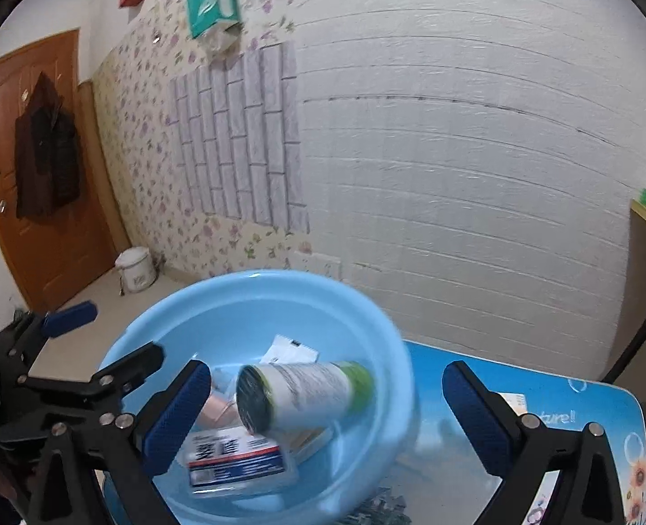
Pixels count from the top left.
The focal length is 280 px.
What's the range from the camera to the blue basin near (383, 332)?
I'd say 0.202 m.

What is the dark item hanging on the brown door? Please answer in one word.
Clothing

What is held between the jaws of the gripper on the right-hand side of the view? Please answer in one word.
Nothing

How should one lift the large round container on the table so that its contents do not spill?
Keep it level

